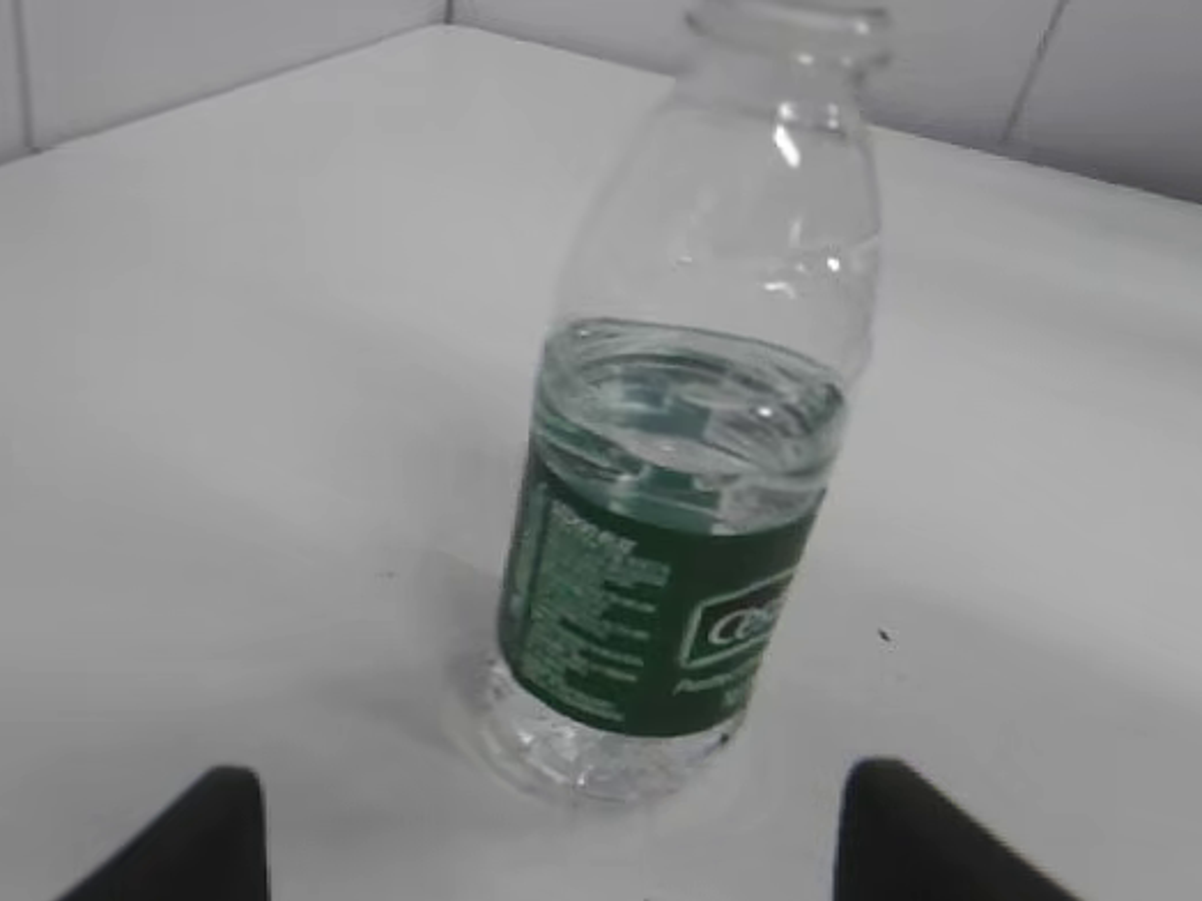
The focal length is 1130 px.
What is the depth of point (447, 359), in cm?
39.8
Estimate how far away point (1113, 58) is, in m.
0.671
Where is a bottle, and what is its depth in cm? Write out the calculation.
Position in the image: (690, 529)
Edge pixels: (544, 358), (840, 434)
Size in pixels = √((840 − 544)² + (434 − 358)²) = 306 px
True size ≈ 5.6 cm
Distance = focal length × true size ÷ size in pixels = 1130 × 5.6 ÷ 306 = 20.7 cm
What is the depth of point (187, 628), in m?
0.267
